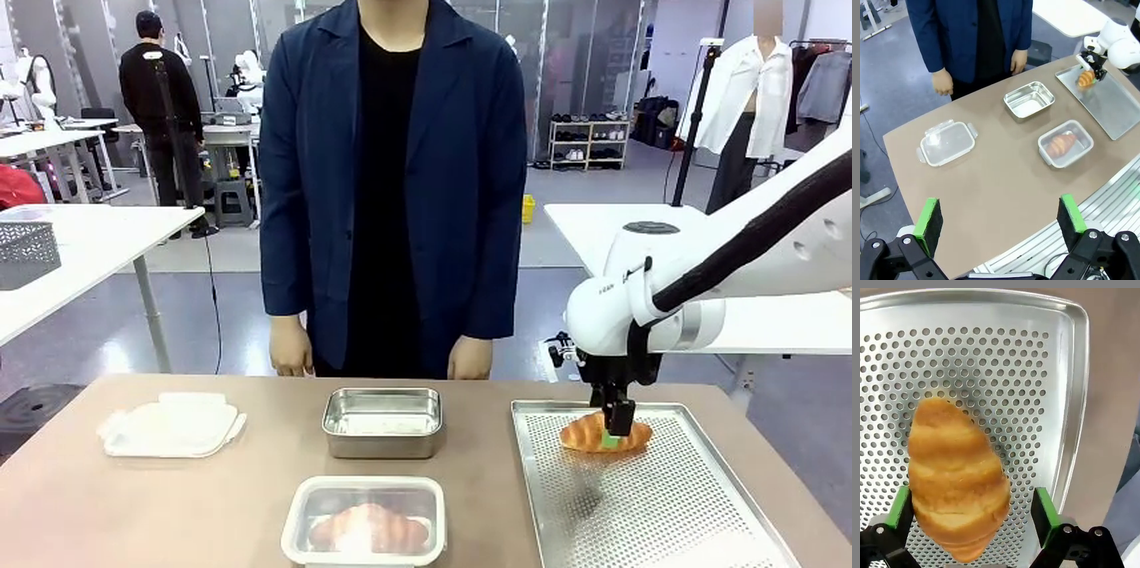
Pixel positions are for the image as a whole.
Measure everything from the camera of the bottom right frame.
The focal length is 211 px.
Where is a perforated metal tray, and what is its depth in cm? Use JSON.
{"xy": [1048, 375], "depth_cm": 14.2}
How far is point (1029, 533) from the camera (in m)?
0.20
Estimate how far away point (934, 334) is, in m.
0.12
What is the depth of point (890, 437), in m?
0.14
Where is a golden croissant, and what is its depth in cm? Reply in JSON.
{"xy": [957, 474], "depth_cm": 11.4}
